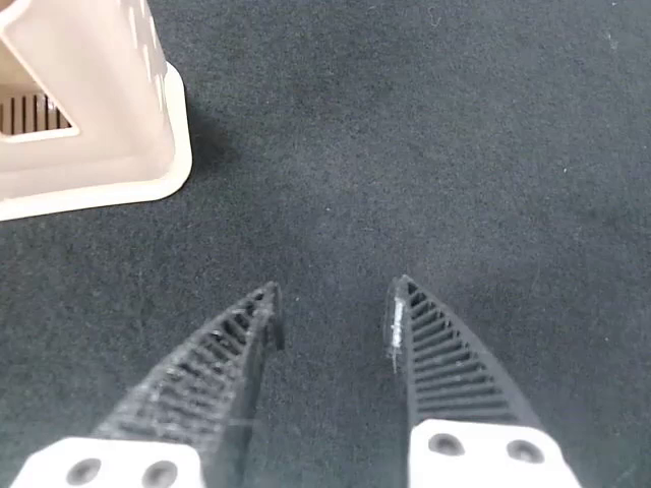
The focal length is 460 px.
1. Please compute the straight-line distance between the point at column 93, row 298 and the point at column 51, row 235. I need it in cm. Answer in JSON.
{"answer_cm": 3.1}
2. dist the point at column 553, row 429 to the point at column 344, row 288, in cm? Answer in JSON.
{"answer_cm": 9.5}
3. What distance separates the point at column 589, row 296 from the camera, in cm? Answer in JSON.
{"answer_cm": 19.2}
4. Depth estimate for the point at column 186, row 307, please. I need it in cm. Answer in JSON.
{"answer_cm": 17.9}
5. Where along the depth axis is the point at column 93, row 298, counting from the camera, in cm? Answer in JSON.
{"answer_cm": 17.7}
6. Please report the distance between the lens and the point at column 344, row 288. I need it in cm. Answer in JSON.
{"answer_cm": 18.5}
